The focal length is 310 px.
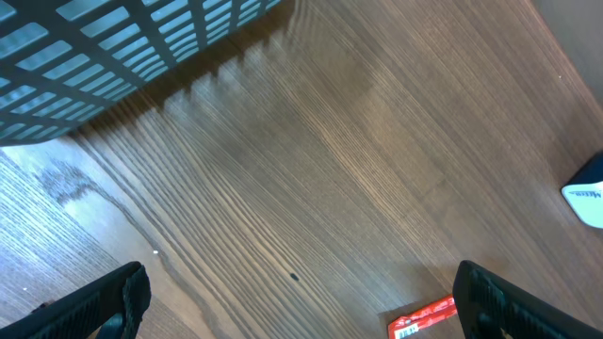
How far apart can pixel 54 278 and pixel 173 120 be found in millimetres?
218

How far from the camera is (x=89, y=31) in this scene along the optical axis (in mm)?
166

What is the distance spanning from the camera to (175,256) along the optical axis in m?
0.358

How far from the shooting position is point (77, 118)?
0.919 ft

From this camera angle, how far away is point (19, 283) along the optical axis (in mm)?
328

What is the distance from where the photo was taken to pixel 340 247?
397 millimetres

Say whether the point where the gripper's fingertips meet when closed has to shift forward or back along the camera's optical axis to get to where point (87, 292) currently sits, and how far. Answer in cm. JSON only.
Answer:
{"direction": "back", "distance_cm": 2.3}

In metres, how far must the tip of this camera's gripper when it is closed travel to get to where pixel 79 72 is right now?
0.205

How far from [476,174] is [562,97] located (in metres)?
0.194

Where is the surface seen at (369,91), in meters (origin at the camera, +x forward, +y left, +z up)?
(0.403, -0.090, 0.104)

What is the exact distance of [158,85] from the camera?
0.351 m

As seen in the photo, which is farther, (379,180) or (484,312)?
(379,180)

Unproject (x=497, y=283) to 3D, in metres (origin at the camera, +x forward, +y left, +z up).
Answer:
(0.076, -0.049, -0.028)

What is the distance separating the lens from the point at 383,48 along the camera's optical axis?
1.334 ft

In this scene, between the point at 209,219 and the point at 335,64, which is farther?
the point at 335,64

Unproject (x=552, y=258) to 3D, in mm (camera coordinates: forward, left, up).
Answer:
(465, -385, -135)

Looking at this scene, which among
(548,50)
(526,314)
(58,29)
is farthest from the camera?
(548,50)

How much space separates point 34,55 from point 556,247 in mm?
639

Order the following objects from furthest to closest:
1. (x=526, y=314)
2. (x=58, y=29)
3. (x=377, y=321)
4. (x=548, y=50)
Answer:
(x=548, y=50) → (x=377, y=321) → (x=58, y=29) → (x=526, y=314)

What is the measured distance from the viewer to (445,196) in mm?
427

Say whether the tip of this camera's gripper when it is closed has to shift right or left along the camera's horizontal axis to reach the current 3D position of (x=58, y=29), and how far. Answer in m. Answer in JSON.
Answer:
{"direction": "left", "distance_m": 0.120}

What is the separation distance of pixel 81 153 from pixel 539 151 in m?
0.616

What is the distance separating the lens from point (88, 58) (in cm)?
19.2

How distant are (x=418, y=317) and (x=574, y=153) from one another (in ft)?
1.155

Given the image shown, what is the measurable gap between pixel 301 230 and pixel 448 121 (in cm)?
25.5

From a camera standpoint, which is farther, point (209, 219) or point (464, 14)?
point (464, 14)

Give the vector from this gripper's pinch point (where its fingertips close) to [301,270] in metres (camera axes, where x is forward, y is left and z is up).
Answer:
(0.292, 0.000, -0.093)
